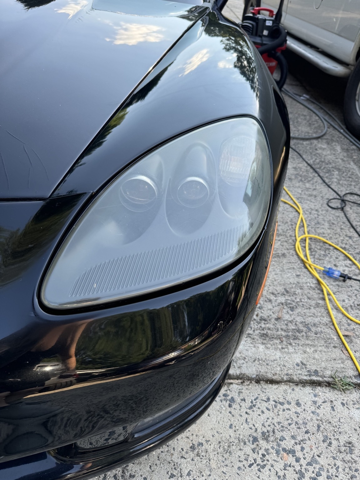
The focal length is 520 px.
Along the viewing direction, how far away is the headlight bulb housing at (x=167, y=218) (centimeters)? Close to 103.2 cm.
